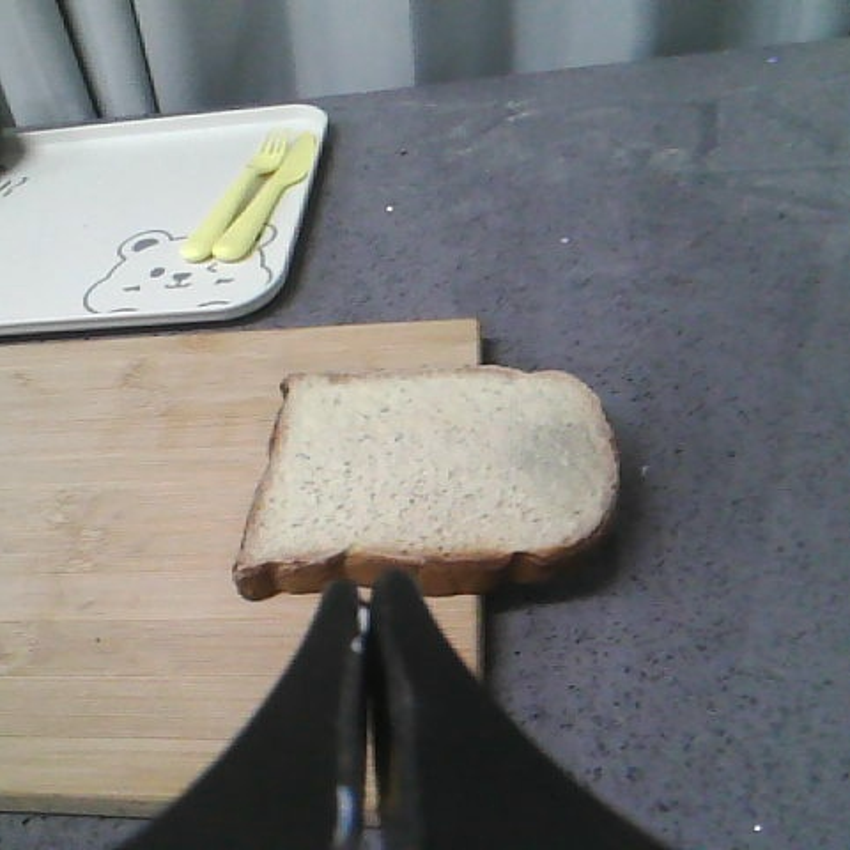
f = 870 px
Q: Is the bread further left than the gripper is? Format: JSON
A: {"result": false}
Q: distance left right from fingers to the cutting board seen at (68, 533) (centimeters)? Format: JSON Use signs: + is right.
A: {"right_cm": -12.6}
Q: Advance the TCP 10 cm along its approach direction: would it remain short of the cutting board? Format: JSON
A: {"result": true}
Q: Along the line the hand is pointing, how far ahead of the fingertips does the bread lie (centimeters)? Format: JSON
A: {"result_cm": 20.5}
